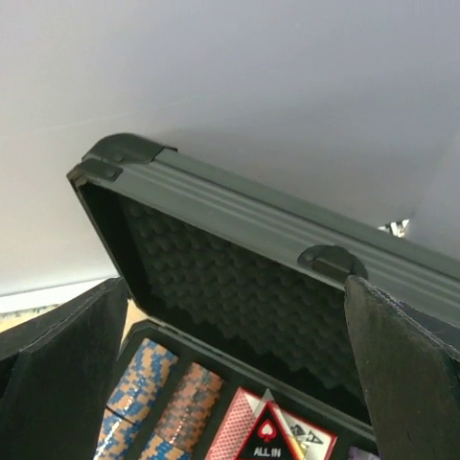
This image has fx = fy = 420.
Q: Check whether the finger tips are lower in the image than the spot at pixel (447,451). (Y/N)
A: N
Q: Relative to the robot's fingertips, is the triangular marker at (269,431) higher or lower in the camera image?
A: lower
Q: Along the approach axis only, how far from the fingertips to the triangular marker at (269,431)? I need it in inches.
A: 1.4
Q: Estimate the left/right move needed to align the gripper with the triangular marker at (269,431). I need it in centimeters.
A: 2.9 right
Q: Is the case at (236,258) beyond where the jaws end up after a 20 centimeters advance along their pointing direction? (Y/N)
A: N
